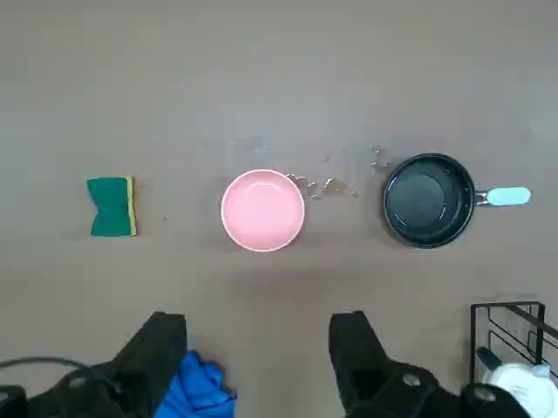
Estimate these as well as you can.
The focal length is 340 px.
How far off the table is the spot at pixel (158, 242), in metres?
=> 0.000 m.
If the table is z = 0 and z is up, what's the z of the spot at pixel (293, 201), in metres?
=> 0.022 m.
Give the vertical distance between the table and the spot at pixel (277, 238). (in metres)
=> 0.023 m.
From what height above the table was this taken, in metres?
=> 0.598 m.
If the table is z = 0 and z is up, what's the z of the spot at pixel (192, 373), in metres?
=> 0.040 m.
